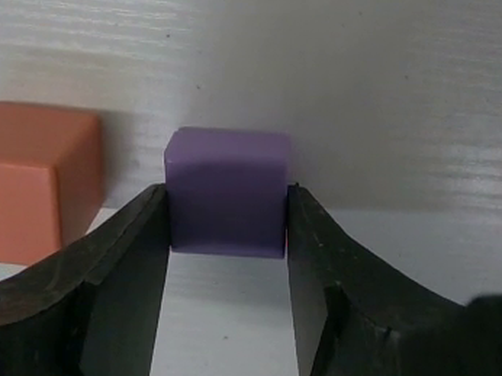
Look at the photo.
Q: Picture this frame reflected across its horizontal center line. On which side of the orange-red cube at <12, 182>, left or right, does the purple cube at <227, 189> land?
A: right
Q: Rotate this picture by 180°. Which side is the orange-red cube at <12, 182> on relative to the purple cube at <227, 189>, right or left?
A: right
